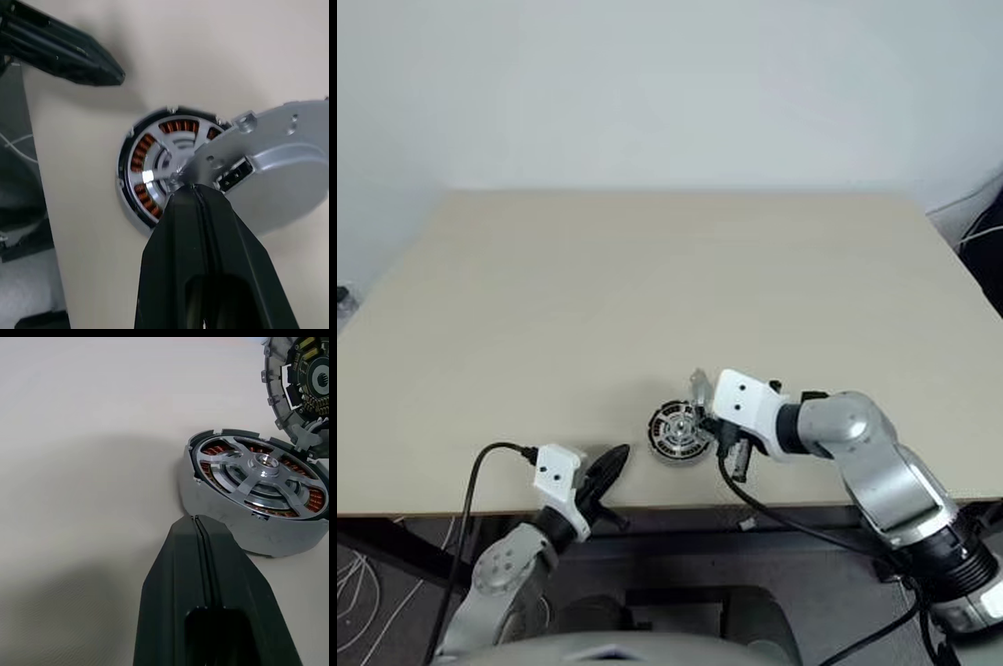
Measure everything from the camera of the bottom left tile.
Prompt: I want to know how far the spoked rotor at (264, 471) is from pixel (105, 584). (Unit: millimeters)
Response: around 104 millimeters

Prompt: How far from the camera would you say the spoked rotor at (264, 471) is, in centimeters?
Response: around 15.1 centimeters

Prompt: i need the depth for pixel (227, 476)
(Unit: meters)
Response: around 0.149 meters

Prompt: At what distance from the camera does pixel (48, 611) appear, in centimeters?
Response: around 10.5 centimeters

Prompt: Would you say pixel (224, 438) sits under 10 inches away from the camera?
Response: yes

